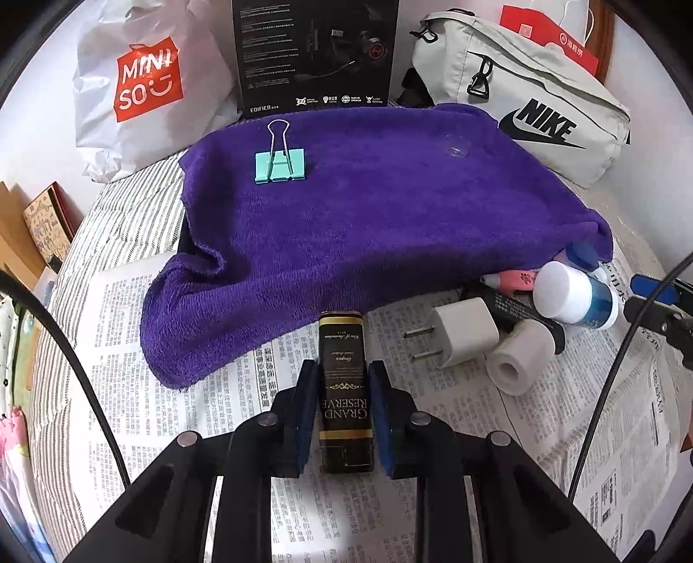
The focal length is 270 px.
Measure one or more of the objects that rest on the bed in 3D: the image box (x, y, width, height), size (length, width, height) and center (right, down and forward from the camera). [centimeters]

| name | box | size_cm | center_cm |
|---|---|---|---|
| white tape roll | [486, 319, 69, 77] | [3.2, 2.9, 2.7] | [9.1, 3.9, 11.4] |
| white power adapter | [404, 298, 95, 71] | [4.2, 2.6, 2.4] | [5.0, 2.9, 12.2] |

